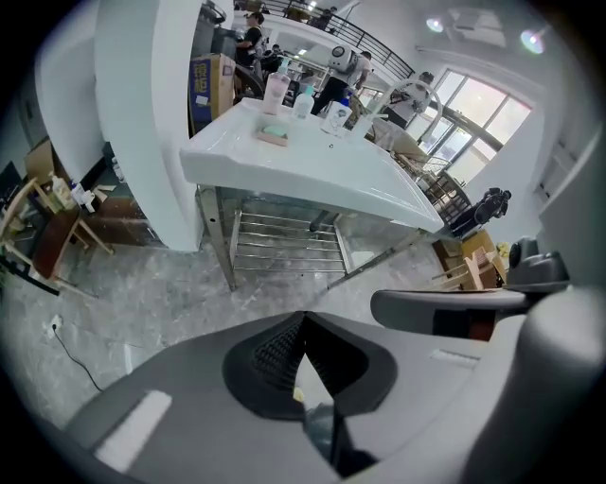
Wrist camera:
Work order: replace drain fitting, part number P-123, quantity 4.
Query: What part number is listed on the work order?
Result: P-123
Query: Depth estimate for the little dish located at (x=273, y=141), please.
Result: 350 mm
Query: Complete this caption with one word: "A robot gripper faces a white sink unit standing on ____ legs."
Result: Metal
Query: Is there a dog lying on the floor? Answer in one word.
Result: No
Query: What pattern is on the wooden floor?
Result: The floor isn't wooden; it looks like grey tile.
